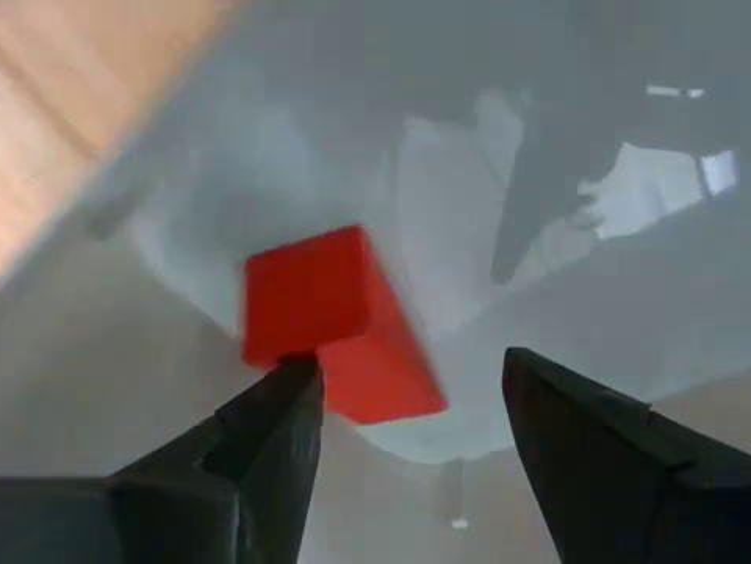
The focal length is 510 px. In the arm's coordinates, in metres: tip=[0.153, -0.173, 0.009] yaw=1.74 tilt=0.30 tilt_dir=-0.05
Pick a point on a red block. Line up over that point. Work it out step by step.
Red block: at (334, 321)
Spot straight below the gripper: (422, 305)
Gap right in the picture: about -0.018 m
Gap up in the picture: about 0.011 m (as if seen from straight overhead; perspective puts the point's pixel below the landing spot)
Picture right, in the arm's axes = (cos(yaw), sin(yaw)) = (cos(1.74), sin(1.74)) = (-0.168, 0.986)
Picture up, in the arm's axes = (-sin(yaw), cos(yaw)) = (-0.986, -0.168)
Move = gap right * picture right + gap up * picture up = -0.018 * (-0.168, 0.986) + 0.011 * (-0.986, -0.168) = (-0.008, -0.020) m
Goal = tip + move = (0.153, -0.173) + (-0.008, -0.020) = (0.145, -0.193) m
Length of the move = sqrt((-0.008)^2 + (-0.020)^2) = 0.022 m
Lined up to begin with (within 0.02 m)? 0.022 >= 0.02, so no
